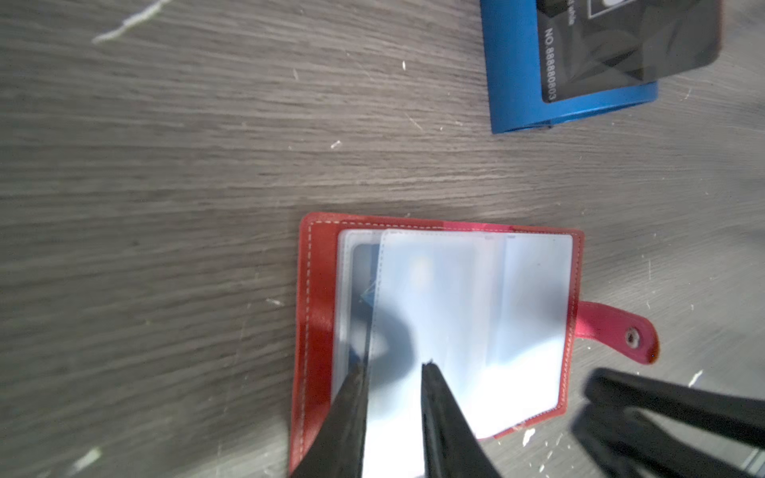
<question>With a horizontal ruler's zero at the left edge of the photo, which has the larger reading, the bluish card @ x=359, y=281 or the dark credit card @ x=620, y=42?</question>
<answer>the dark credit card</answer>
<question>If a hook dragged the dark credit card @ x=620, y=42 horizontally until it lined up with the picture's centre, would it move right or left?</question>
<answer>left</answer>
<question>Where should a robot be, left or right of the blue plastic rack @ x=514, y=83, to pull it away from the side edge of the picture it's nearest?</question>
<answer>left</answer>
<question>If this photo were printed as a transparency, would the blue plastic rack @ x=514, y=83 appear on the left or right when viewed face-up?</question>
<answer>right</answer>
